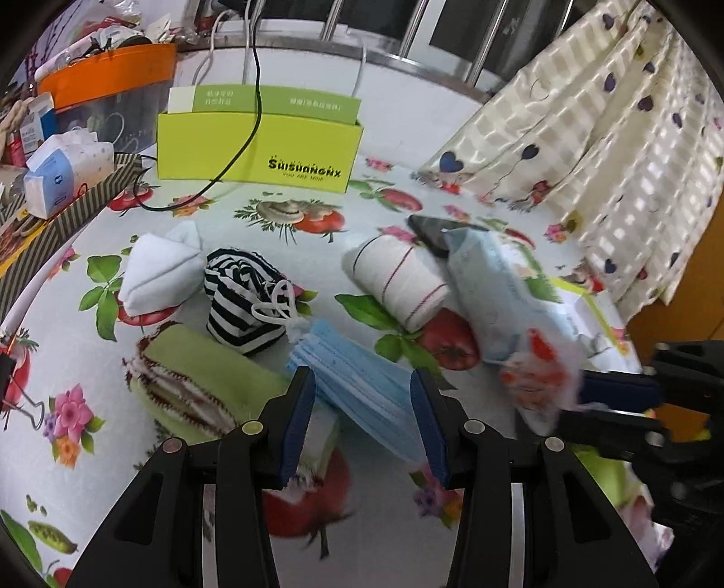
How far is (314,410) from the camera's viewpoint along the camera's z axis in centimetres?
12.4

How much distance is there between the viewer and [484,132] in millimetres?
418

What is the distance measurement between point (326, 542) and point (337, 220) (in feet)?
0.963

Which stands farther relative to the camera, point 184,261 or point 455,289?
point 455,289

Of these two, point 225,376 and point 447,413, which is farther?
point 225,376

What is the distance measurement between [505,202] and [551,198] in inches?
4.64

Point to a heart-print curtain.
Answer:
[602, 136]

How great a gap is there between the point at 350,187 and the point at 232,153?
17.3 centimetres

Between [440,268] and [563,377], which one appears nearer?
[563,377]

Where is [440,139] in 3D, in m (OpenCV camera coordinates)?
(0.156, -0.319, 0.457)

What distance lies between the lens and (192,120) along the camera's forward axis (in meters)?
0.234

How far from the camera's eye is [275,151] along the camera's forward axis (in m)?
0.294

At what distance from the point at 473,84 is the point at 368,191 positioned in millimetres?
327

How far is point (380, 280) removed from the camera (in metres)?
0.204

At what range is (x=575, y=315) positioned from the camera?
0.324 m

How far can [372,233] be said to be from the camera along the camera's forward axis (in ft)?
0.987

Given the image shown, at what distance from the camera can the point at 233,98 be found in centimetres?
23.3

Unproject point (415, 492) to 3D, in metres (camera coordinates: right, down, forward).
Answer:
(0.032, 0.109, 0.131)
